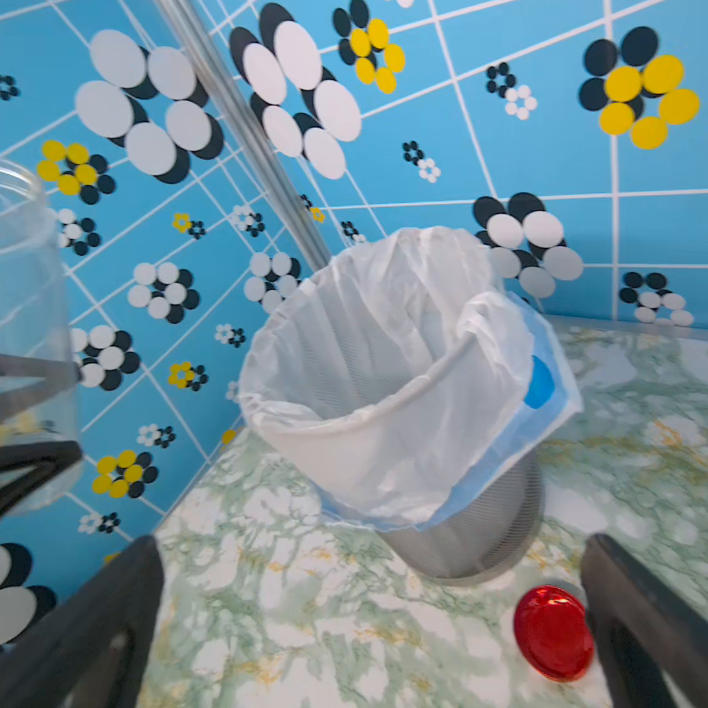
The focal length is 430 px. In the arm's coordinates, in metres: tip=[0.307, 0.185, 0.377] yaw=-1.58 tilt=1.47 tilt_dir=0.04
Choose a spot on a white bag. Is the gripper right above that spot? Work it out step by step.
White bag: at (385, 373)
Spot straight below the gripper: below the image
Gap right in the image ≈ -0.069 m
Gap up in the image ≈ 0.328 m
Image right, in the arm's axes = (cos(yaw), sin(yaw)) = (cos(-1.58), sin(-1.58)) = (-0.009, -1.000)
Image up, in the arm's axes = (-sin(yaw), cos(yaw)) = (1.000, -0.009)
Move = gap right × image right + gap up × image up = -0.069 × (-0.009, -1.000) + 0.328 × (1.000, -0.009) = (0.329, 0.066) m
New position = tip + move = (0.307, 0.185) + (0.329, 0.066) = (0.636, 0.251) m
Distance to move = √(0.329² + 0.066²) = 0.336 m
Lined up (within 0.02 m)? 0.336 ≥ 0.02, so no
